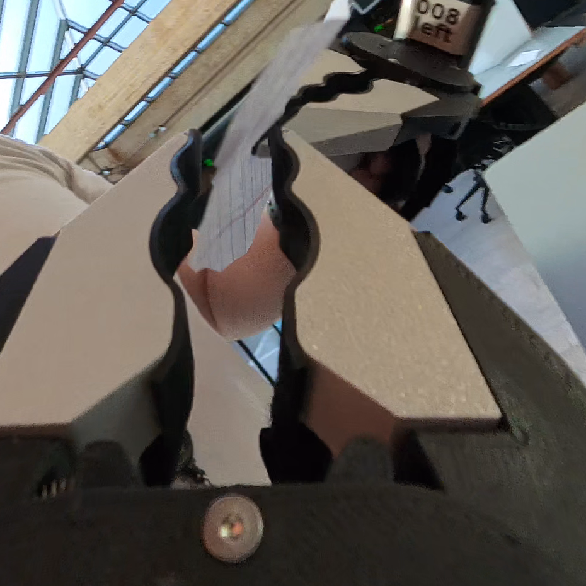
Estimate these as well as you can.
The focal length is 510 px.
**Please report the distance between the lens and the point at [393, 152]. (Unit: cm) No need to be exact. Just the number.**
23

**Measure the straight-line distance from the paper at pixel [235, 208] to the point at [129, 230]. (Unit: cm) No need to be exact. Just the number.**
8

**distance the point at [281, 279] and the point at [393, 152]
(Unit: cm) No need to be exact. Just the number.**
17

